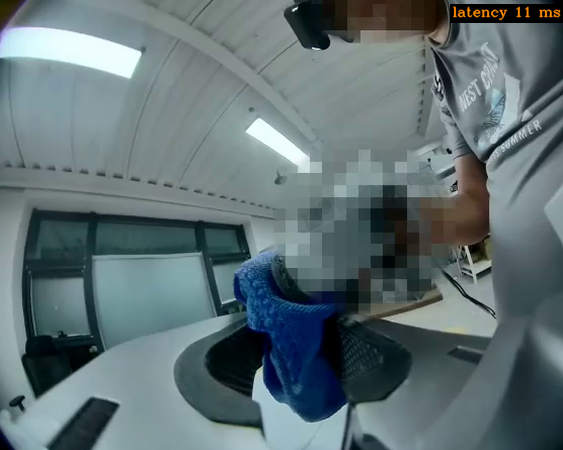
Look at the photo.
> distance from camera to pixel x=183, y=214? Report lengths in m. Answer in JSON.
{"result_m": 2.34}
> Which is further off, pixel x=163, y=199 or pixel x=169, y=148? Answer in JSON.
{"result": "pixel x=163, y=199"}
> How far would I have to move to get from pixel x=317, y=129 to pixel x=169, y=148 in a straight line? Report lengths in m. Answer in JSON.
{"result_m": 1.92}
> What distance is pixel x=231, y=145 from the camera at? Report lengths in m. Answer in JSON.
{"result_m": 1.84}
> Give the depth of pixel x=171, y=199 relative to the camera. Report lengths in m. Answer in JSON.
{"result_m": 2.06}
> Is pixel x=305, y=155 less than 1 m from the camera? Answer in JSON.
{"result": false}
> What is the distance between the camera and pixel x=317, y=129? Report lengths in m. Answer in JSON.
{"result_m": 1.96}
